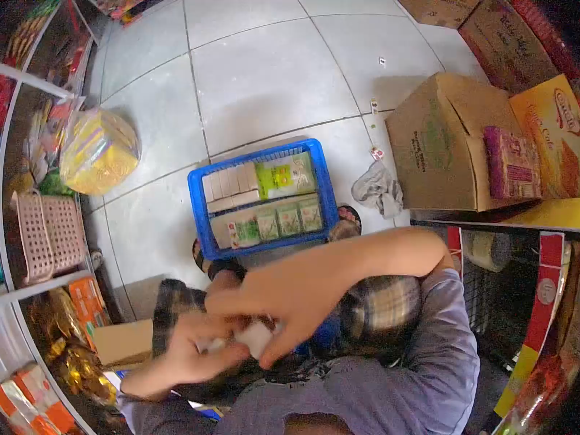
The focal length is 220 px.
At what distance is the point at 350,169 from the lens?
2.092 ft

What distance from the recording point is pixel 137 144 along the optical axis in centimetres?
62.5

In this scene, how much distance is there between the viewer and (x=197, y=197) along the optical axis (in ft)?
1.897

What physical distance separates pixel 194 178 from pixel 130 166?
30.7 cm

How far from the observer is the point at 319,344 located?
220mm

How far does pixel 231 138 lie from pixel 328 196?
356 mm

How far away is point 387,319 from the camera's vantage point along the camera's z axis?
0.204 m

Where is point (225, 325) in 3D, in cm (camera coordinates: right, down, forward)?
(-4.8, 8.3, 15.1)

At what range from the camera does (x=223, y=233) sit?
0.609 metres

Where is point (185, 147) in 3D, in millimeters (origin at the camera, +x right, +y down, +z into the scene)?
(-344, -235, 650)

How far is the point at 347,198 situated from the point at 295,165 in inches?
7.09

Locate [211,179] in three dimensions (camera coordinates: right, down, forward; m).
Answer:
(-0.221, -0.107, 0.594)

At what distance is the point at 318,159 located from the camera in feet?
1.817

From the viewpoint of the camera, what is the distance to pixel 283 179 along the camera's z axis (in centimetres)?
59.6

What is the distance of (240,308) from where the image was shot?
143 mm
